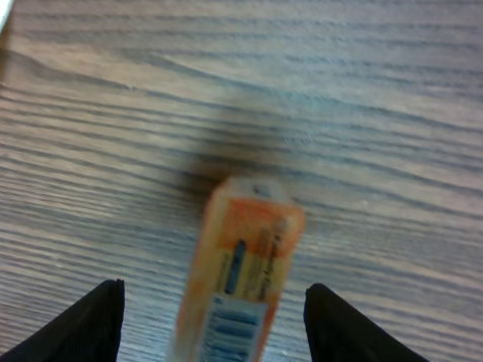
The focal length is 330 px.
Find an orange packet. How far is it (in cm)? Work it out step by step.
Location: (254, 217)
Endpoints: (192, 263), (283, 286)
Span in the image = √((283 - 192)² + (286 - 263)²) = 94 px
Physical span ≈ 2.5 cm
Depth = focal length × physical span / span in the image = 330 × 2.5 / 94 = 8.8 cm
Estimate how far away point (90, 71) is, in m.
0.139
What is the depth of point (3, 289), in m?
0.151
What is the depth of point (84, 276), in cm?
14.6
